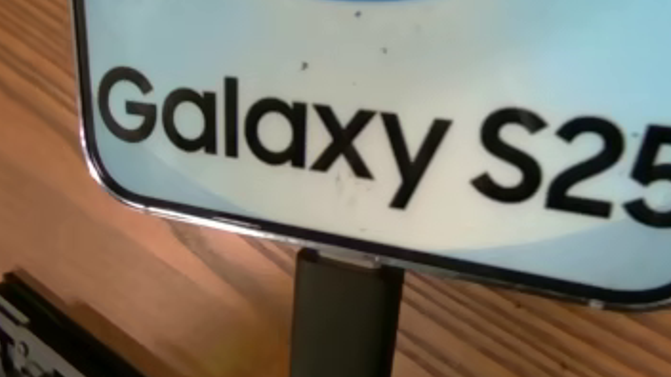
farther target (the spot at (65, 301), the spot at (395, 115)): The spot at (65, 301).
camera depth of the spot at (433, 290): 24 cm.
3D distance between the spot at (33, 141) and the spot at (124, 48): 32 cm.
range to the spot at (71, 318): 38 cm.
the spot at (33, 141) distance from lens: 36 cm.
